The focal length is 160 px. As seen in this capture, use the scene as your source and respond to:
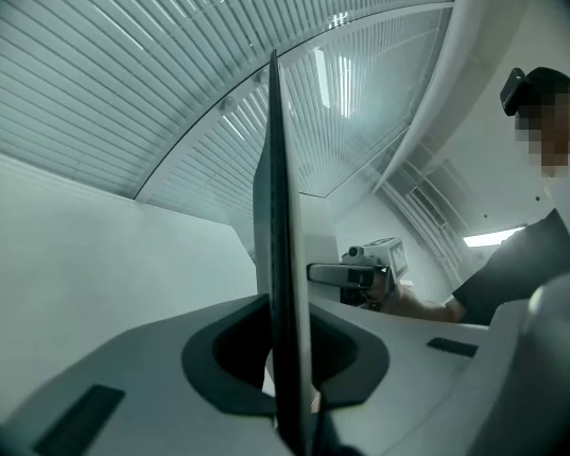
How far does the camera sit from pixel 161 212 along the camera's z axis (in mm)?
408

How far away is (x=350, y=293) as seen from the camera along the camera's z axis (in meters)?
0.24

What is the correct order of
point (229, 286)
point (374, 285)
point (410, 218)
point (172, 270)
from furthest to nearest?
point (410, 218), point (229, 286), point (172, 270), point (374, 285)

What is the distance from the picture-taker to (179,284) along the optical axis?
0.33 meters

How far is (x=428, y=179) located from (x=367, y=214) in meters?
1.79

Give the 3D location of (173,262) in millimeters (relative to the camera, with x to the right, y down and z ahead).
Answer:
(-275, 87, 346)

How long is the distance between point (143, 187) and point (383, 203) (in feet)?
16.35

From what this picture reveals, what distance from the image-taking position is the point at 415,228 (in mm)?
3722

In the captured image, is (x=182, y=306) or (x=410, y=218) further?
(x=410, y=218)

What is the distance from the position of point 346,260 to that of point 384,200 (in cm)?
476.5

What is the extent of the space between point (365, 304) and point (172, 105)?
0.56m

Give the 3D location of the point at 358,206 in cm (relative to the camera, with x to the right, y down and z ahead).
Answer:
(200.6, -56.7, 414.9)

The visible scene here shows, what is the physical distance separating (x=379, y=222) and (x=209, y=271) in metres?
4.64

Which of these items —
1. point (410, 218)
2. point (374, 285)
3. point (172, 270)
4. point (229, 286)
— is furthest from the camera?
point (410, 218)

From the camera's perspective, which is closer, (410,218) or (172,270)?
(172,270)

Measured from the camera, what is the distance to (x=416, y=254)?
3.95 meters

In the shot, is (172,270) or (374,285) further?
(172,270)

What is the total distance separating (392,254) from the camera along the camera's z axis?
0.782 ft

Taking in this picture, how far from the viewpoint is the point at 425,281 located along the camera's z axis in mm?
3827

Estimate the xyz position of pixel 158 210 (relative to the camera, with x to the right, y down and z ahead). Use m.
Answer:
(-0.371, -0.046, 0.395)

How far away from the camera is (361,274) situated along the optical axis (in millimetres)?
222

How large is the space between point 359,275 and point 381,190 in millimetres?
4873

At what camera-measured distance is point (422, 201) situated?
126.65 inches
